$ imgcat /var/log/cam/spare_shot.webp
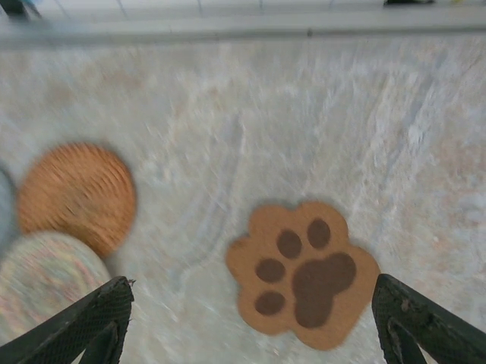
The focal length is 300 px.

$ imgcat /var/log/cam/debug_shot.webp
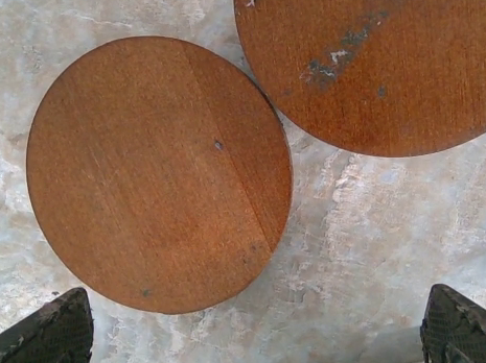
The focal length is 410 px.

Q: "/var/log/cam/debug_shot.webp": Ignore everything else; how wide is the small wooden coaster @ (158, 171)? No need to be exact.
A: 0.11 m
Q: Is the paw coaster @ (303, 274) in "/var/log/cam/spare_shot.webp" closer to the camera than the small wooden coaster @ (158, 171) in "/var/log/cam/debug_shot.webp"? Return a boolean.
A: false
